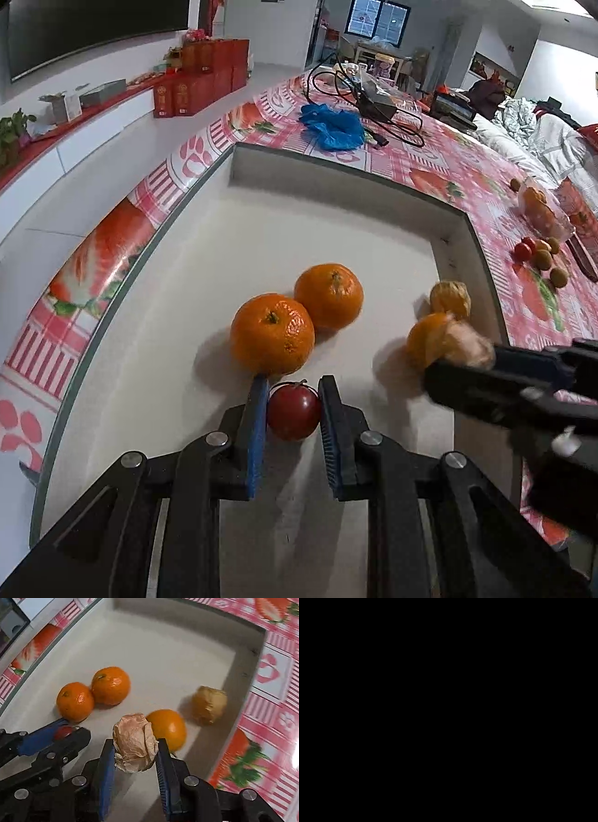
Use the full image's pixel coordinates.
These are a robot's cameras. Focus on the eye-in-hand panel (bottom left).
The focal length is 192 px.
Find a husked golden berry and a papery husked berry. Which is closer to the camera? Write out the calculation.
Husked golden berry: at (208, 704), depth ≈ 14.2 cm
Papery husked berry: at (134, 747), depth ≈ 11.0 cm
Compare the depths: 11.0 < 14.2
Closer: papery husked berry
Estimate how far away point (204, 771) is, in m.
0.139
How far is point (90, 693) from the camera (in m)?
0.177
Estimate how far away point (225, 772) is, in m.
0.138
